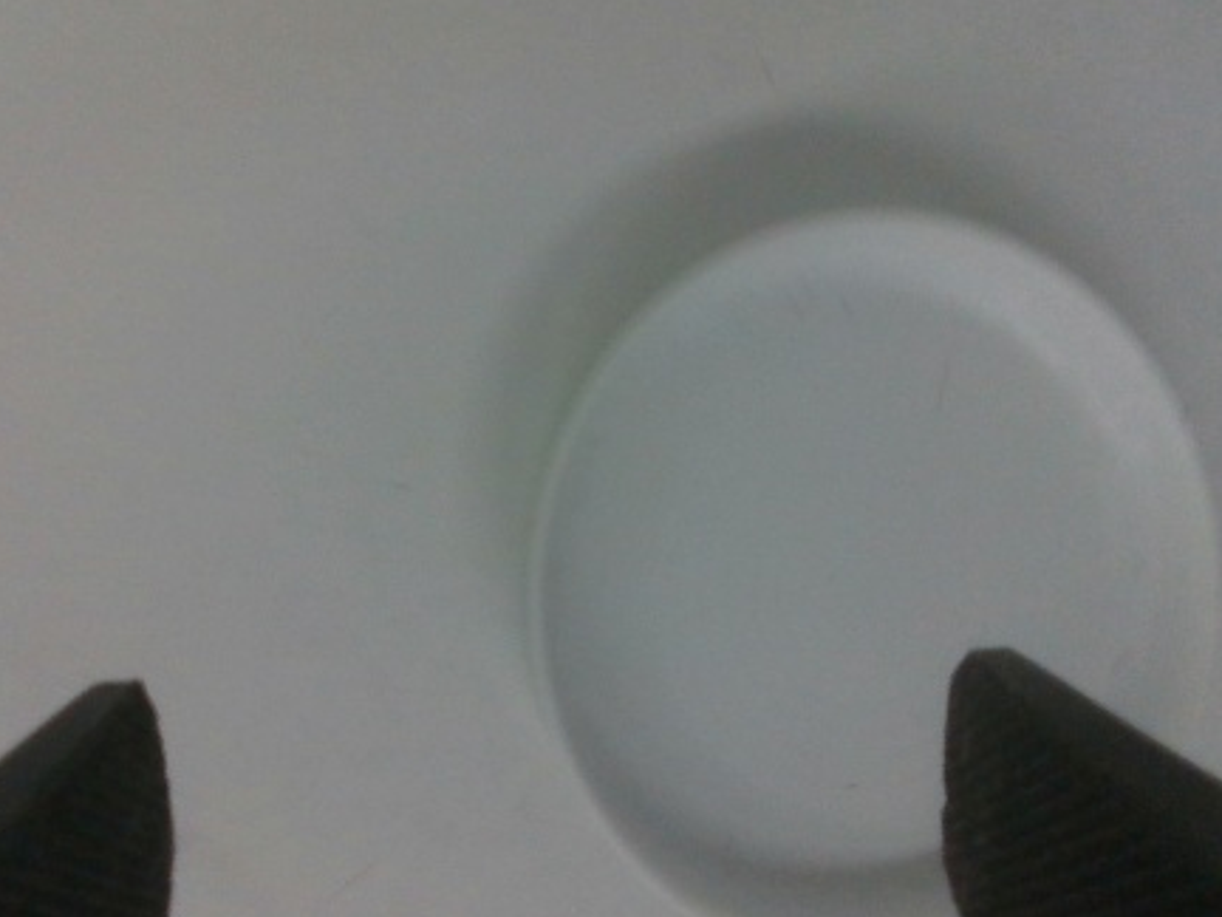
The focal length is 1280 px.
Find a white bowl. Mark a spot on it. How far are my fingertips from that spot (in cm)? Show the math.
Where the fingertips would meet: pixel (579, 750), depth ≈ 11.9 cm
White bowl: pixel (881, 536), depth ≈ 34.2 cm
Ahead = object depth − fingertip depth = 34.2 − 11.9 = 22.3 cm
Right of the fingertips ≈ 8.8 cm
Down from the fingertips ≈ -0.3 cm
Total distance = √(ahead² + right² + down²) = √(22.3² + 8.8² + (-0.3)²) = 24.0 cm
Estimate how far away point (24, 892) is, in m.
0.088
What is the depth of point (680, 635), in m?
0.332
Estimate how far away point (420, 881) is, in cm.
32.1
